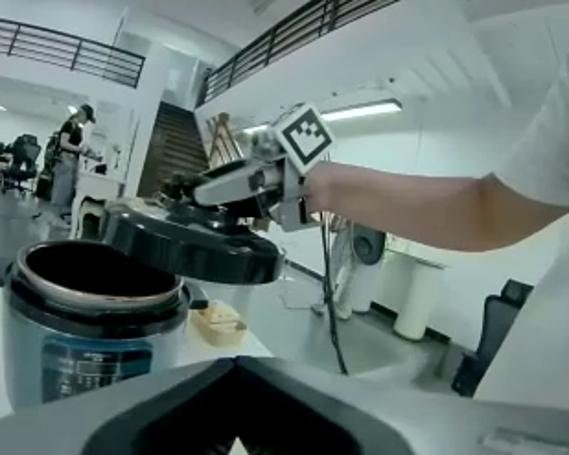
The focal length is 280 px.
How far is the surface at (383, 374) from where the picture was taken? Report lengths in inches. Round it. 71 in
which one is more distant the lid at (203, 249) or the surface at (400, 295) the surface at (400, 295)
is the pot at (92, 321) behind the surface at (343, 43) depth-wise no
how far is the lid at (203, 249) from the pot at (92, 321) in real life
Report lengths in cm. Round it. 13 cm
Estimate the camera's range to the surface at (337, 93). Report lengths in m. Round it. 3.63 m
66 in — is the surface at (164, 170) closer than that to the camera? no
